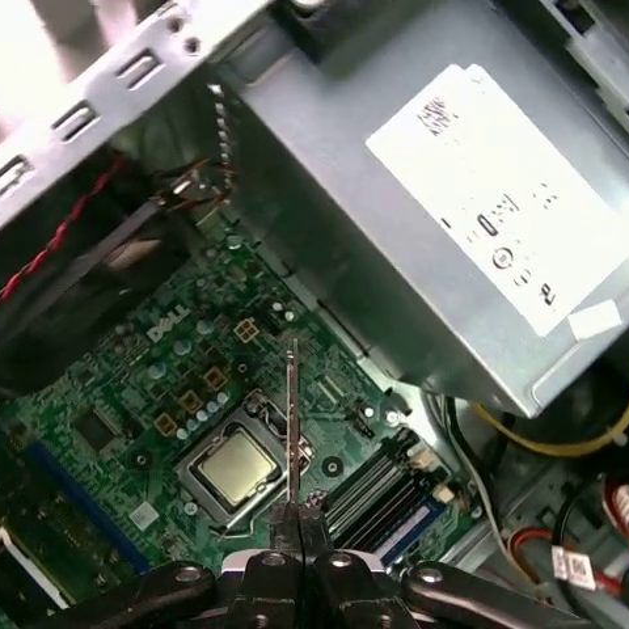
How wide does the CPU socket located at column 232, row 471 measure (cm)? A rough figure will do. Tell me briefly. roughly 5 cm
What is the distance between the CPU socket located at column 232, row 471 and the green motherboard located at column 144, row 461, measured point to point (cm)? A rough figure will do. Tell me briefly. Close to 5 cm.
